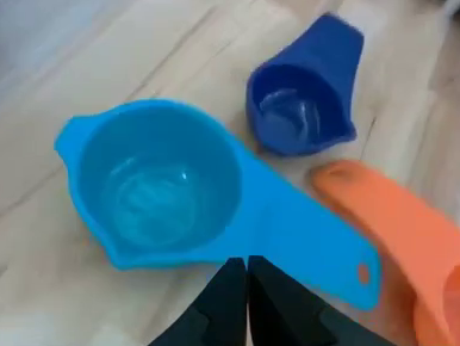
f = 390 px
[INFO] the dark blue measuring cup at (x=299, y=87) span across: 5.0 centimetres
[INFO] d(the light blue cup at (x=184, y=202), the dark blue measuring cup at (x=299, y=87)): 8.3 centimetres
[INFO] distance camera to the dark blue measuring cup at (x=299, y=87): 19.2 centimetres
